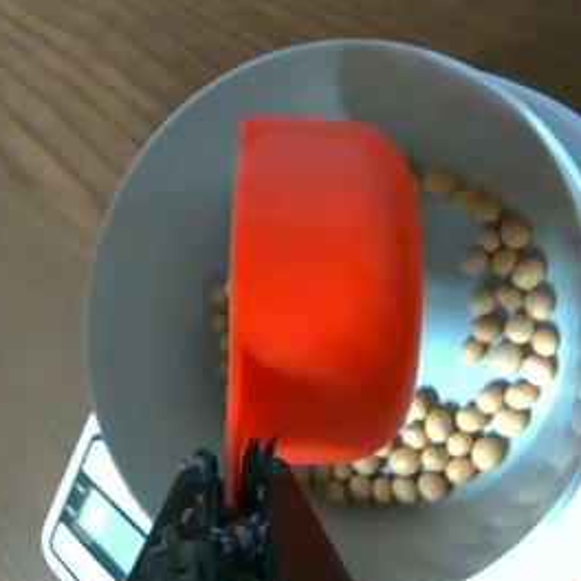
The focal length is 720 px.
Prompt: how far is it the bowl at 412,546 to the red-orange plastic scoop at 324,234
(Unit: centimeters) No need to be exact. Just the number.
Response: 8

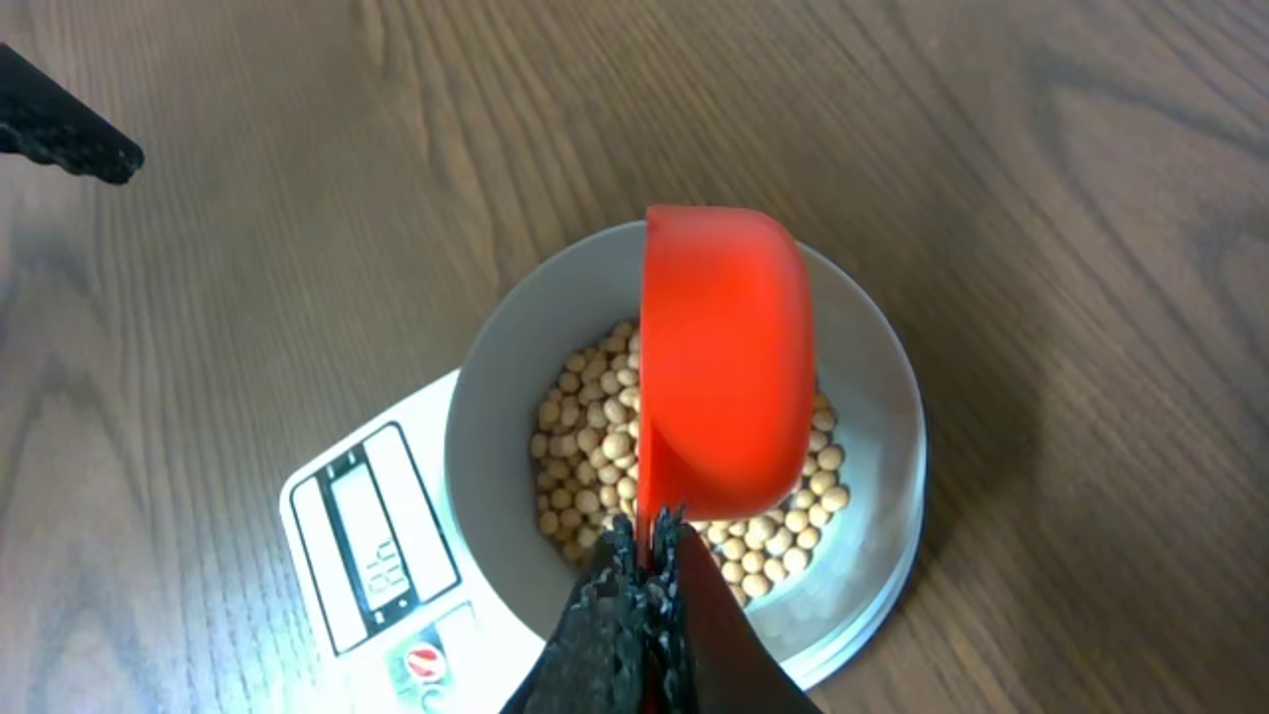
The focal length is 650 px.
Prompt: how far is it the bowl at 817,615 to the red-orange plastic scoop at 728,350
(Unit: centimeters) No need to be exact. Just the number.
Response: 8

